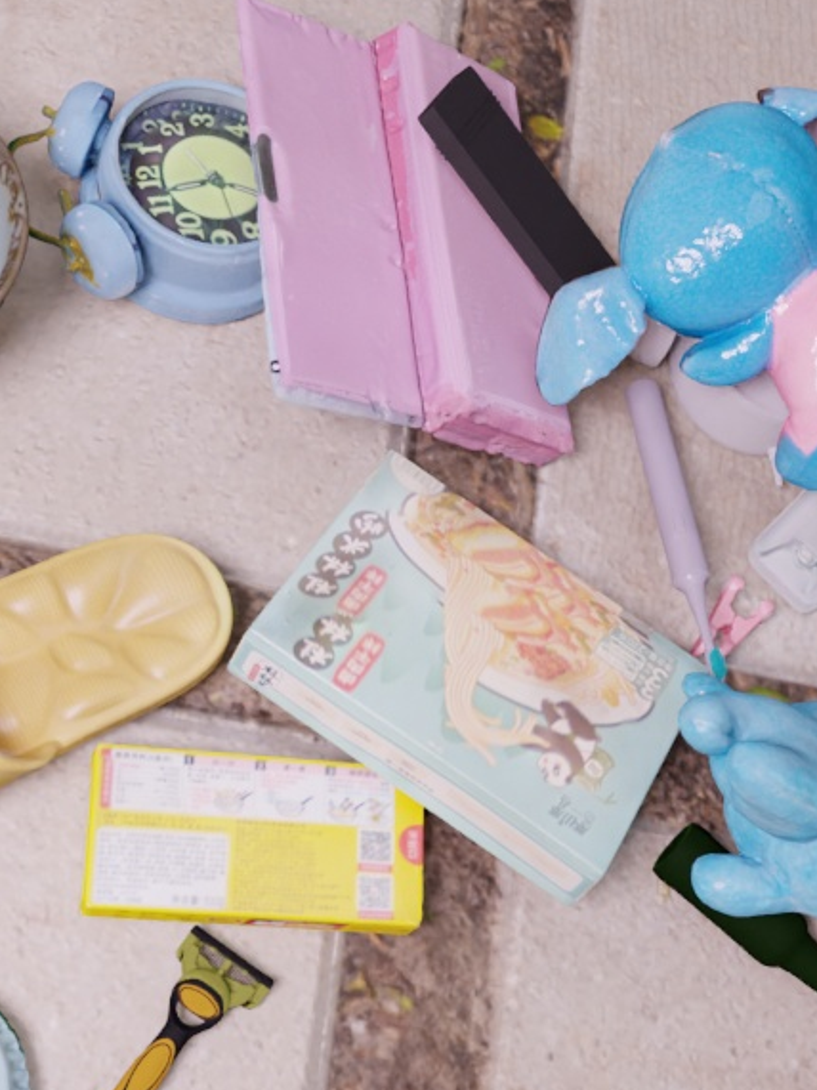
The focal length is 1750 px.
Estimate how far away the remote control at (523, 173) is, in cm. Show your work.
Edge pixels: (442, 89), (581, 278)
Actual span parallel to the image plane ≈ 12.2 cm
Span in pixels = sqrt((581 - 442)^2 + (278 - 89)^2) = 235 px
Depth = focal length * actual span / span in pixels = 1750 * 12.2 / 235 = 90.9 cm
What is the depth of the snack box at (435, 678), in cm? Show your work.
Edge pixels: (305, 556), (647, 793)
Actual span parallel to the image plane ≈ 19.7 cm
Span in pixels = sqrt((647 - 305)^2 + (793 - 556)^2) = 416 px
Depth = focal length * actual span / span in pixels = 1750 * 19.7 / 416 = 82.9 cm
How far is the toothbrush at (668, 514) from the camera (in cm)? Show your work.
Edge pixels: (639, 377), (709, 650)
Actual span parallel to the image plane ≈ 14.3 cm
Span in pixels = sqrt((709 - 639)^2 + (650 - 377)^2) = 282 px
Depth = focal length * actual span / span in pixels = 1750 * 14.3 / 282 = 88.7 cm
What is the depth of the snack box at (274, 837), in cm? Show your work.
Edge pixels: (86, 833), (425, 855)
Actual span parallel to the image plane ≈ 15.4 cm
Span in pixels = sqrt((425 - 86)^2 + (855 - 833)^2) = 340 px
Depth = focal length * actual span / span in pixels = 1750 * 15.4 / 340 = 79.3 cm
